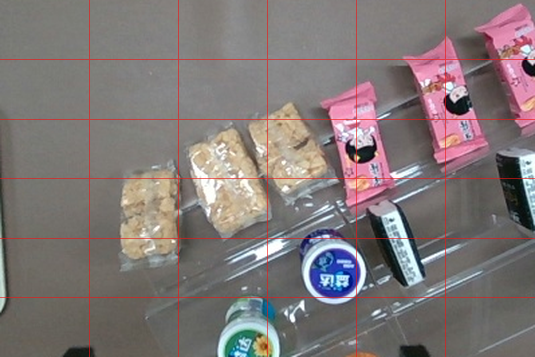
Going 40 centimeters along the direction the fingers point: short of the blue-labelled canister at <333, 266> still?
No
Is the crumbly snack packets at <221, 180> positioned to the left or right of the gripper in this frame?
Left
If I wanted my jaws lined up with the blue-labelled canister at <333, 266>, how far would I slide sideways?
Right: 5.1 centimeters
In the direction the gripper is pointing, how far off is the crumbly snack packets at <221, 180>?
42.5 centimeters
